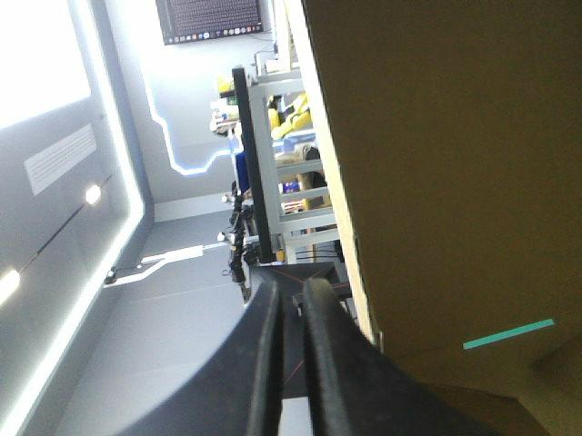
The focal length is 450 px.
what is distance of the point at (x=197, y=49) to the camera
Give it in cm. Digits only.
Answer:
530.7
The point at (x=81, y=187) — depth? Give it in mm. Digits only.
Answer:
3986
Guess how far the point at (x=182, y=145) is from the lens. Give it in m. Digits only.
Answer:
5.361
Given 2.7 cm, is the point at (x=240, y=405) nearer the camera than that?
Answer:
No.
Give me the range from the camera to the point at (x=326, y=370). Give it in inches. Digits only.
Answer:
3.0
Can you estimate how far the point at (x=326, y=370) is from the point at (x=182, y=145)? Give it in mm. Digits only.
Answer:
5468
